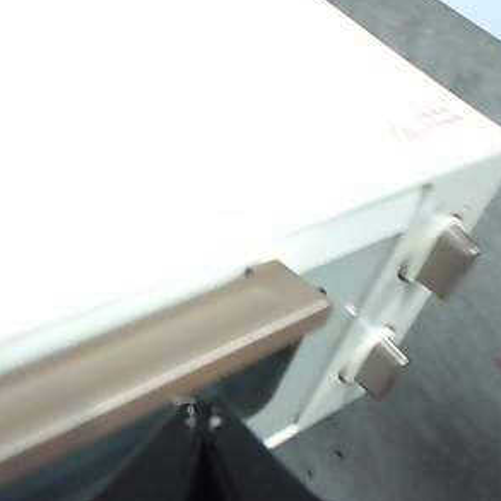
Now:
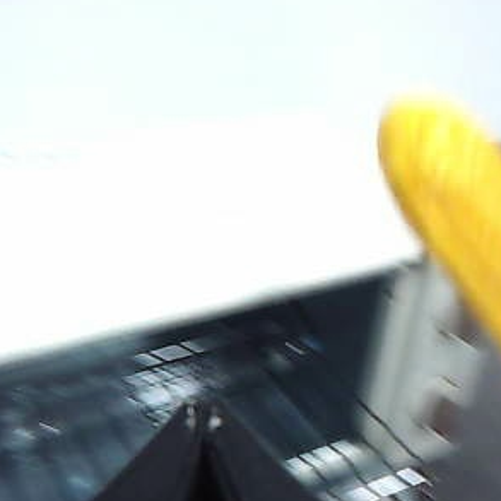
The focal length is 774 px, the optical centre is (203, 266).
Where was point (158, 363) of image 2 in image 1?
out of view
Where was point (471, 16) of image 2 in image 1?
out of view
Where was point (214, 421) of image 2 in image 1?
on the gripper
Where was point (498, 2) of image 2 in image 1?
out of view
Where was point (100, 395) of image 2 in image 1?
out of view
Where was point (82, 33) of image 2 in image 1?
out of view
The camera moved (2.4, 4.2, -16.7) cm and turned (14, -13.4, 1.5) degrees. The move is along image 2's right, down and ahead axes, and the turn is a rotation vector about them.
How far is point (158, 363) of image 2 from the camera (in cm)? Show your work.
Match in image 1: out of view, so can't triangulate
Estimated depth ≈ 60.1 cm
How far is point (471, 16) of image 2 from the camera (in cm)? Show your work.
Match in image 1: out of view, so can't triangulate
Estimated depth ≈ 100.6 cm
